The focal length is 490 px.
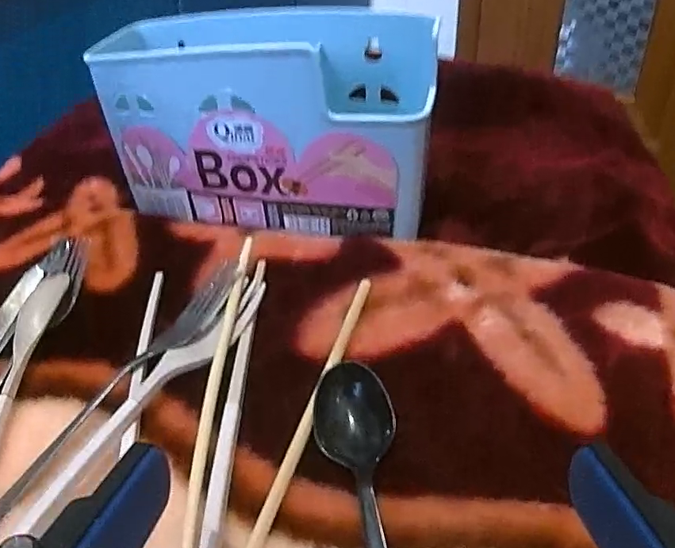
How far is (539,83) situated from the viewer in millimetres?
439

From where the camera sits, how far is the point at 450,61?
19.04 inches

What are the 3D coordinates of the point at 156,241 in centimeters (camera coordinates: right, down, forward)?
(-10.6, -2.0, 27.1)

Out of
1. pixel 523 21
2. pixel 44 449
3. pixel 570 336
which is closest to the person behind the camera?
pixel 44 449

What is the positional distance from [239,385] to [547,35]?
54.34 inches

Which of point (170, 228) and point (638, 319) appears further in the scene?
point (170, 228)

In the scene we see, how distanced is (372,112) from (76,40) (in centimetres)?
66.6

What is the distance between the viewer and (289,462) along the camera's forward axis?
16.4 cm

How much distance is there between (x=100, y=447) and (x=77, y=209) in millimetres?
200

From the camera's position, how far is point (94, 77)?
0.240m

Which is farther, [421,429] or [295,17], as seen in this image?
[295,17]

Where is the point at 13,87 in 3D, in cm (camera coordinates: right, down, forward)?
(-50.5, -29.6, 59.2)

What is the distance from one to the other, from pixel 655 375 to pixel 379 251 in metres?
0.151

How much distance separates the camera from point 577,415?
173mm

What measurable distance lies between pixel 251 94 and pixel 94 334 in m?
0.139

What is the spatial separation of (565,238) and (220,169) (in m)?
0.209

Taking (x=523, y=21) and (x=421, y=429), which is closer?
(x=421, y=429)

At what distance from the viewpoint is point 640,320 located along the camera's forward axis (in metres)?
0.207

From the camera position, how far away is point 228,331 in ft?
0.676

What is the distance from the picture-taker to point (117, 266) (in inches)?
10.11

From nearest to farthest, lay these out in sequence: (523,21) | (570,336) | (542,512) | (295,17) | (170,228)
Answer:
(542,512) < (570,336) < (295,17) < (170,228) < (523,21)

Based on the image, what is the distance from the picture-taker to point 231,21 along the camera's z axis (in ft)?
0.842

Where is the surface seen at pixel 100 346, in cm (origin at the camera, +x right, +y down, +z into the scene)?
(-11.6, 3.3, 21.4)
